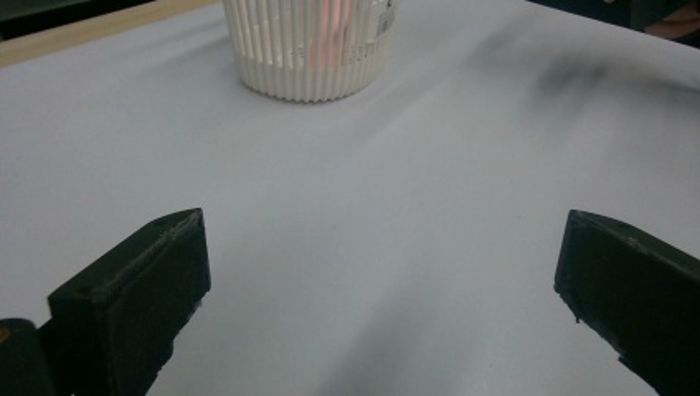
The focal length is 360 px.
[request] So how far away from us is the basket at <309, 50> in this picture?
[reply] 256 mm
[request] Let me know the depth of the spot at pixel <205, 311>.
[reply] 170 mm
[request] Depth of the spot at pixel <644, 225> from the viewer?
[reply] 236 mm
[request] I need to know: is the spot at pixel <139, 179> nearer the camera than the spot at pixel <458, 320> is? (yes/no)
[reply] no
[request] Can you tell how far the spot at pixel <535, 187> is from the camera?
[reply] 251 mm
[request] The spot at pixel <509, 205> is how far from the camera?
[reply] 237 mm
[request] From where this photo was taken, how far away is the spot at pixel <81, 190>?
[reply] 212 mm
